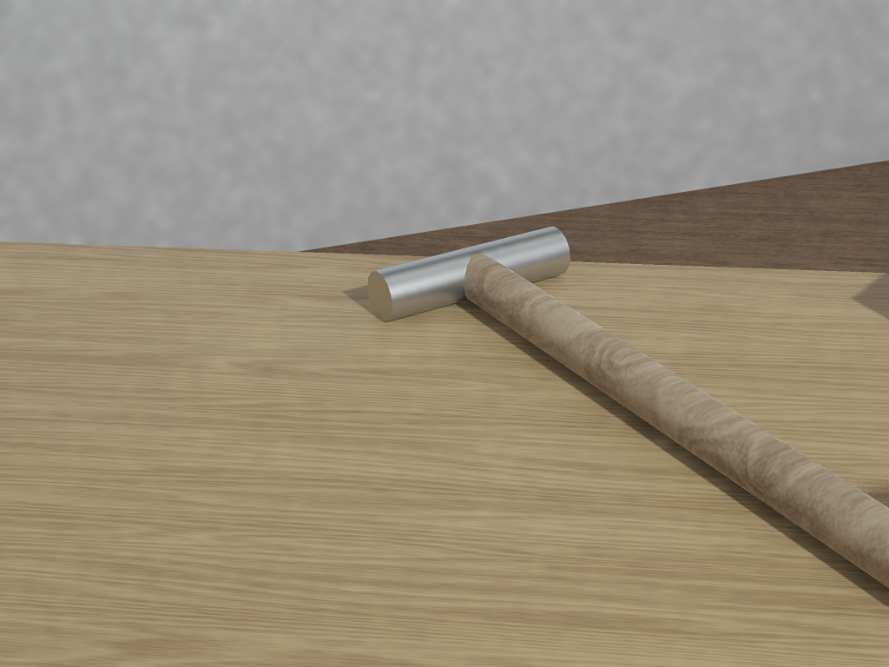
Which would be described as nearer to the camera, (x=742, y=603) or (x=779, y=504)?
(x=742, y=603)

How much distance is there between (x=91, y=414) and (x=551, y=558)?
0.766 feet

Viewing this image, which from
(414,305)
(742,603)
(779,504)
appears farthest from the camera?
(414,305)

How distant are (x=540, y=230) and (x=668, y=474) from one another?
211mm

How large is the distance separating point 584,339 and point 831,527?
16.5cm

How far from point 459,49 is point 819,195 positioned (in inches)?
36.93

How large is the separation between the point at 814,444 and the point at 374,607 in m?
0.22

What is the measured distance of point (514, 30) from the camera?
9.957 feet

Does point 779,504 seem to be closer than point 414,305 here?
Yes

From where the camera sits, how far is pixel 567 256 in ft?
2.54

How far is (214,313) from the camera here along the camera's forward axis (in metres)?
0.75

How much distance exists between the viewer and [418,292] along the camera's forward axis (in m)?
0.73

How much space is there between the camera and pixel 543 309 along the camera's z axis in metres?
0.70

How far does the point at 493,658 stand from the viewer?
50.2 centimetres

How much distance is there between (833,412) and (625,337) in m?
0.12

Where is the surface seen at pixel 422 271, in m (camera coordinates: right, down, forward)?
(-0.011, -0.032, 0.736)

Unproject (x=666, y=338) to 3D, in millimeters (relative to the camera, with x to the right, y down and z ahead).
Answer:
(111, 2, 720)

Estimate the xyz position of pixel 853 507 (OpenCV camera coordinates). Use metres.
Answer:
(0.154, 0.065, 0.539)

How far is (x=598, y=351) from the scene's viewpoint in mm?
659

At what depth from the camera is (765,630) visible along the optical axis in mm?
513

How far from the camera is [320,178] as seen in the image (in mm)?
3021

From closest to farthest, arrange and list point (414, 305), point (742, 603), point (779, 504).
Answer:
point (742, 603) → point (779, 504) → point (414, 305)
